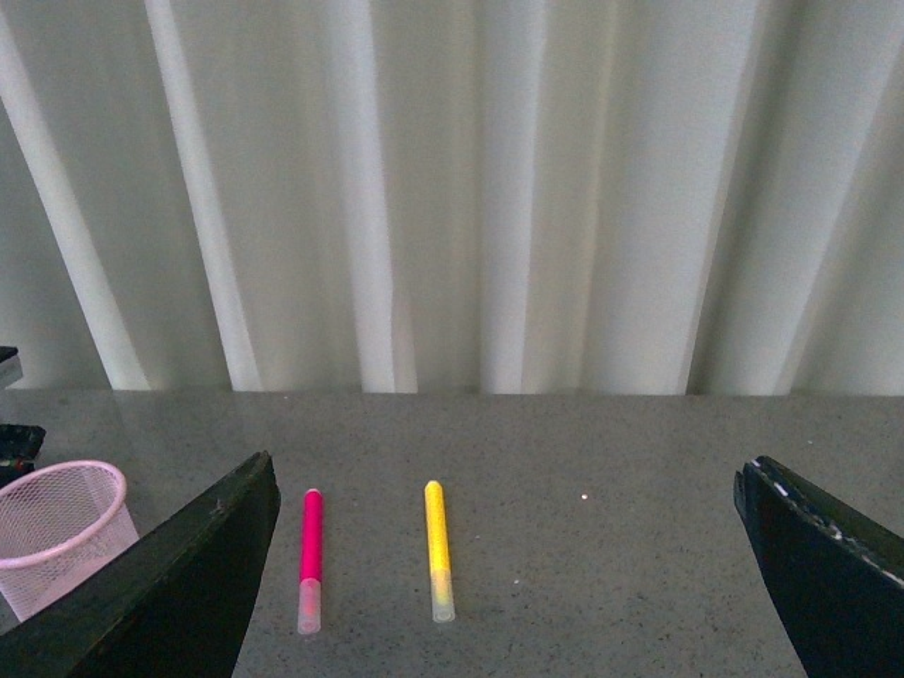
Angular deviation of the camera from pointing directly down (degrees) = 62
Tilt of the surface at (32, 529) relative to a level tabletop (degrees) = 68
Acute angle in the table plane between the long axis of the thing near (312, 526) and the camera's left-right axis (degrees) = 80
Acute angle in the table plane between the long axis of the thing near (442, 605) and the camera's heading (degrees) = 5
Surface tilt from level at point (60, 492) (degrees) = 75
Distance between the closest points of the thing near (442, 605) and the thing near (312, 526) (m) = 0.078
